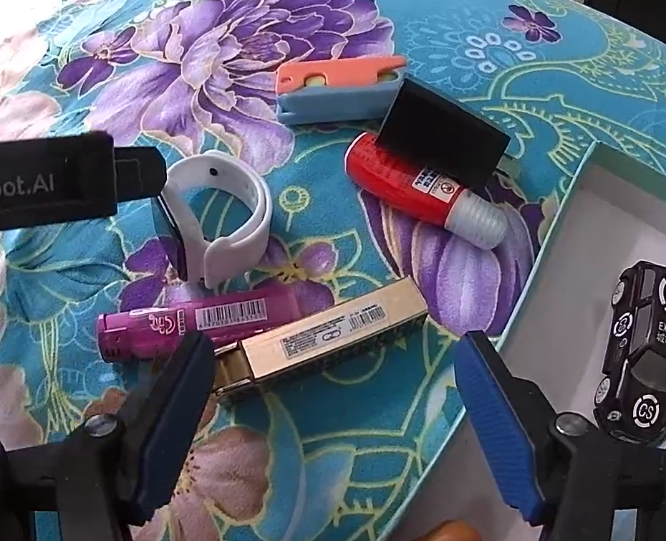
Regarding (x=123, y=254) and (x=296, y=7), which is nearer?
(x=123, y=254)

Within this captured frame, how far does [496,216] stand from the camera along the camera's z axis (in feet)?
0.558

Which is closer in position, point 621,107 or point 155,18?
point 621,107

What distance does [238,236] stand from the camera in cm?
15.9

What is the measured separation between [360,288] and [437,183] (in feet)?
0.176

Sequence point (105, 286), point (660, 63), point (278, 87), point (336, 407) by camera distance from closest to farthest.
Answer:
point (336, 407), point (105, 286), point (278, 87), point (660, 63)

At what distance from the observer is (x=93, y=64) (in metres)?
0.260

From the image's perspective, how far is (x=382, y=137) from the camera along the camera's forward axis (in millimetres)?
168

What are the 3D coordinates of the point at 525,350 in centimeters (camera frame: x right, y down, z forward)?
(7.2, 3.2, 15.4)

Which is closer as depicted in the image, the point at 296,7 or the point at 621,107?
the point at 621,107

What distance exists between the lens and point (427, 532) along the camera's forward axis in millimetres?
113

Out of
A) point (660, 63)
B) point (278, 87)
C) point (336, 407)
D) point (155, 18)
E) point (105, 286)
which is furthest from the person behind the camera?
point (155, 18)

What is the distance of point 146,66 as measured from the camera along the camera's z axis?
0.251 m

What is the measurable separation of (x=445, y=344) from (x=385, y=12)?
0.231 m

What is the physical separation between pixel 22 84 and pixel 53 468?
31.8 cm

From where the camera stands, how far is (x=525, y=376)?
0.148 m

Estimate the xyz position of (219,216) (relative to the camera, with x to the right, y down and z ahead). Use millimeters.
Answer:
(-51, -24, 190)

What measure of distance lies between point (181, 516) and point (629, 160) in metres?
0.233

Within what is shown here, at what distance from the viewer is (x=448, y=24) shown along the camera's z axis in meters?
0.253

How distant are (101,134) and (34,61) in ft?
0.966

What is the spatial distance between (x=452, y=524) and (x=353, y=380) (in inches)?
2.51

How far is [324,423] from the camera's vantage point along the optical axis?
0.148 meters

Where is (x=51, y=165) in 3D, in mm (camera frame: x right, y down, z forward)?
(-62, -22, 80)
